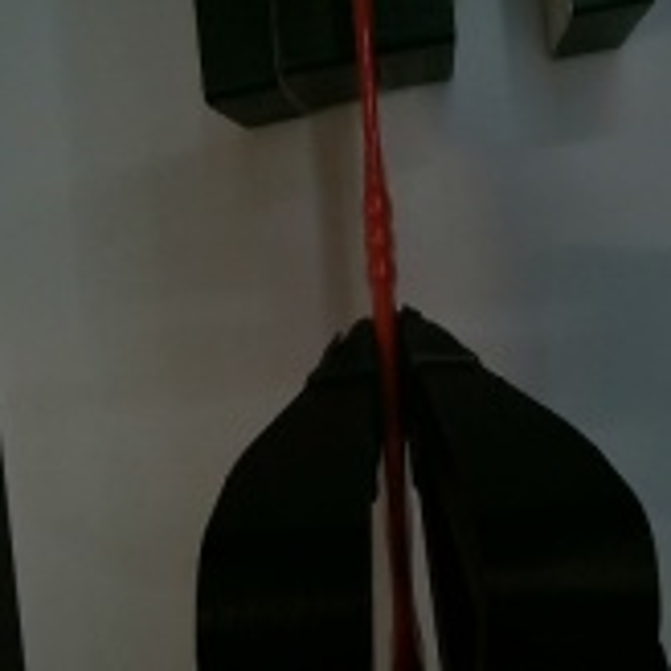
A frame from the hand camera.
how far away is pixel column 570, row 292 from the camera in this shot
(Unit: inches) Just the number. Answer: 7.1
Find the distance between pixel column 141, row 161 and the camera. (Unit: inches) Just the number. Answer: 7.9
Estimate the true distance between pixel column 317, row 296 and pixel column 628, row 398. (Unit: inches) Just the number. Answer: 3.6
